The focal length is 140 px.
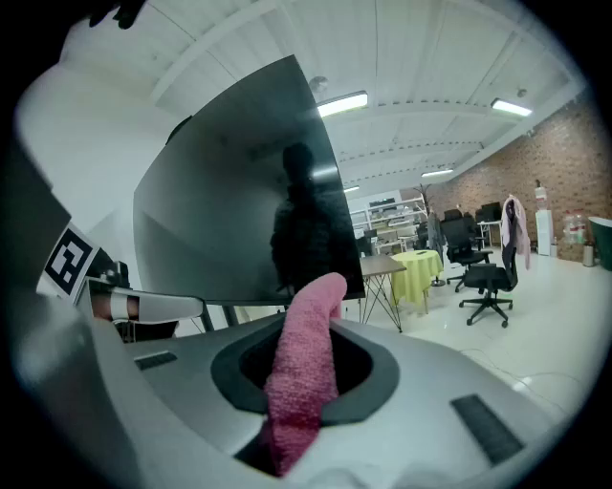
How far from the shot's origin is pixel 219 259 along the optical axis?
1.115ft

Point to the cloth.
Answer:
(304, 373)

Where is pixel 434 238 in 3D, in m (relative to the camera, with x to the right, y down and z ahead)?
(1.978, -0.078, 1.814)

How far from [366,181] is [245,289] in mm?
4863

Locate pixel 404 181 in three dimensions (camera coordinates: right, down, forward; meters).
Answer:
(3.069, -1.928, 3.827)

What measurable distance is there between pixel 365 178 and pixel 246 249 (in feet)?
15.540

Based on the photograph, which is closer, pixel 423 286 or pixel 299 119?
pixel 299 119

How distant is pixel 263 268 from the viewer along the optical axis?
1.005ft

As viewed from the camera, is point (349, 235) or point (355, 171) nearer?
point (349, 235)

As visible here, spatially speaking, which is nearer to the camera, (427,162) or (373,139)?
(373,139)

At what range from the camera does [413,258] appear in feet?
4.809

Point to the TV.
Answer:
[240, 192]

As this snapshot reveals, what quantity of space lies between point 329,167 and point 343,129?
2.506 meters

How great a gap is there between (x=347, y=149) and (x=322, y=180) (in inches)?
118.61

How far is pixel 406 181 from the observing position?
380.4cm

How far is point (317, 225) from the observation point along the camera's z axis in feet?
0.873

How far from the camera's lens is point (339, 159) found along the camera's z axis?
288.6 centimetres

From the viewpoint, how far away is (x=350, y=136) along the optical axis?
2.155 meters

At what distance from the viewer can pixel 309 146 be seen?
0.258 m
